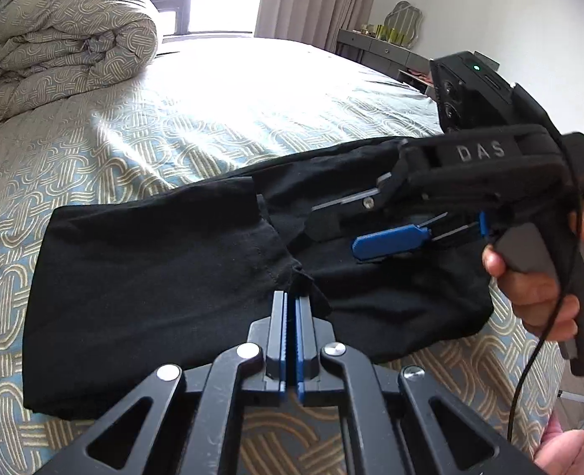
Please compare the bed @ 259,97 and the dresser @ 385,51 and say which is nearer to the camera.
The bed
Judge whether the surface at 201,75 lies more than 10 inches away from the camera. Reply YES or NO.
YES
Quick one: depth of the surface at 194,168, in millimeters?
Roughly 284 millimeters
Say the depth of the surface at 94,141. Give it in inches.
Roughly 11.1 inches
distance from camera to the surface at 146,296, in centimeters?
Roughly 14.8 centimeters
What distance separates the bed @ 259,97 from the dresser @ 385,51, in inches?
Roughly 84.3 inches
